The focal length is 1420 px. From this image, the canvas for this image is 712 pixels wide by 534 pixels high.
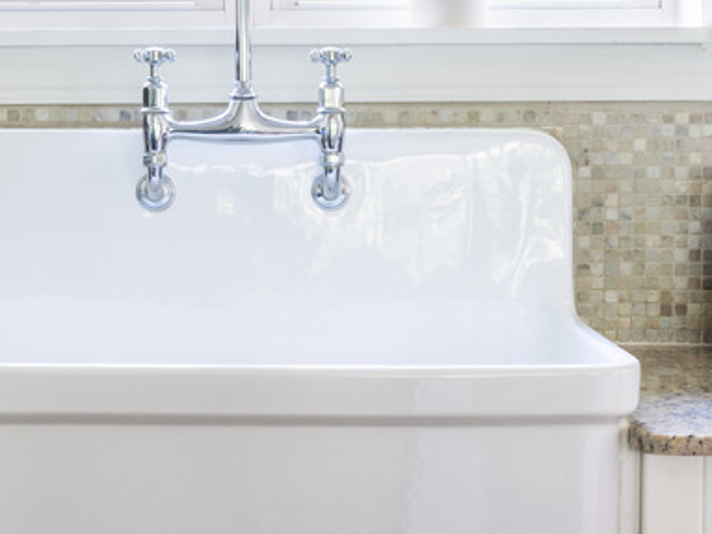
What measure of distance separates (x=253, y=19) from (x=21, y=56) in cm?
35

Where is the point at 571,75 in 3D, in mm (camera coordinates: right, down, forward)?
(299, -267, 1994)

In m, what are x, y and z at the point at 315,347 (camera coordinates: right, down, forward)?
(-0.05, 0.11, 1.88)

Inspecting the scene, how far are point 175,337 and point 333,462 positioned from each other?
1.58 ft

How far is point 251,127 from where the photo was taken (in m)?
1.84

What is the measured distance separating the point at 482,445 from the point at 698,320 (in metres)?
0.69

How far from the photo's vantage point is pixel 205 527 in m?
1.45

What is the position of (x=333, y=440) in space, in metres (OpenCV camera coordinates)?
(-0.02, 0.18, 1.45)

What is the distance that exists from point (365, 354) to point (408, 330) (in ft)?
0.21

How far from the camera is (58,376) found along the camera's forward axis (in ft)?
4.59

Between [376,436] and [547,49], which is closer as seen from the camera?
[376,436]

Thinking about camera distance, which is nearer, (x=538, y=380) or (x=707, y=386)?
(x=538, y=380)

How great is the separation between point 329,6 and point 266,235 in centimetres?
40

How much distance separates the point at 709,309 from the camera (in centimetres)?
205

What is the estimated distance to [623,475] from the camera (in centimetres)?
151

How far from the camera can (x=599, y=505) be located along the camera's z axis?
4.89 feet

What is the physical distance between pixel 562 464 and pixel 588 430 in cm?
4

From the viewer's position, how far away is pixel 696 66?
6.59 ft

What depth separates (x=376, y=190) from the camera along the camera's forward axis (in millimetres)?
1895

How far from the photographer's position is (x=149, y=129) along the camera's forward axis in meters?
1.80

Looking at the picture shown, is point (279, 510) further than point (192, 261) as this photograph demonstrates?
No
